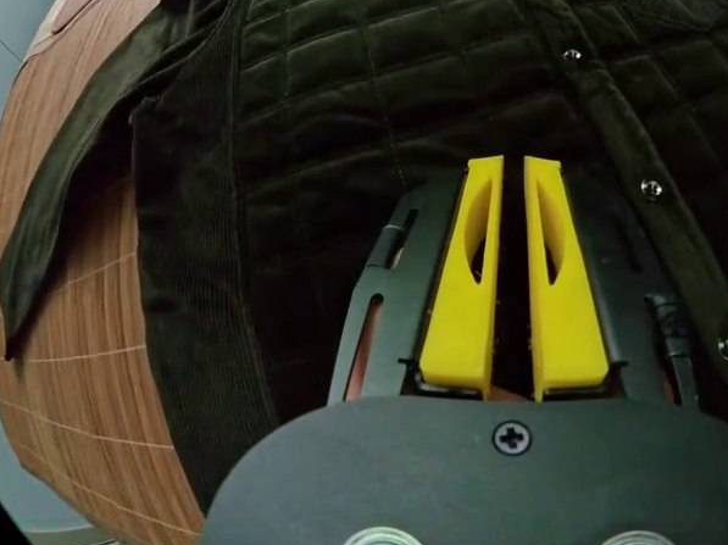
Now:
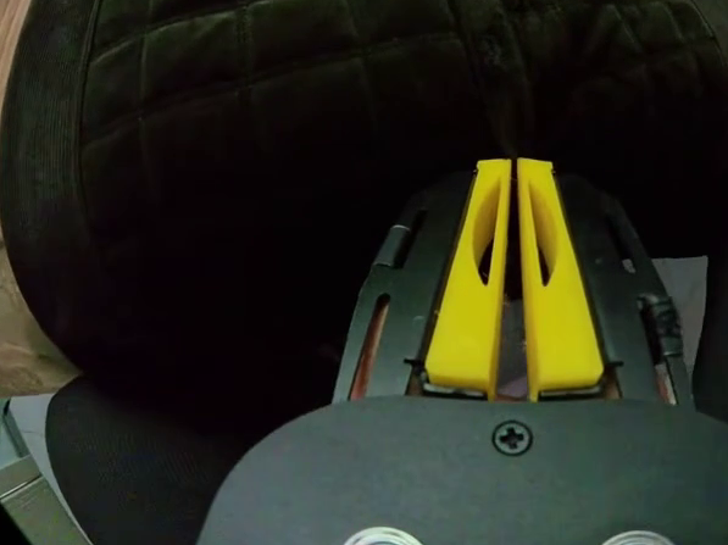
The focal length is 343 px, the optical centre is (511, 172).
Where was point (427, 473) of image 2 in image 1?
on the gripper
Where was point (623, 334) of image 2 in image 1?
on the gripper
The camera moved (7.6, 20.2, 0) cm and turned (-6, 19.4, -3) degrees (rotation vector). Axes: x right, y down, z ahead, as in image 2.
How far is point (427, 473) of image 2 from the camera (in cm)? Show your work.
Same point in image 1: it moves with the camera, so can't triangulate
Depth by eye ≈ 4.0 cm
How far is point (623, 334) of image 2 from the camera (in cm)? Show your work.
Same point in image 1: it moves with the camera, so can't triangulate
Depth by eye ≈ 6.8 cm
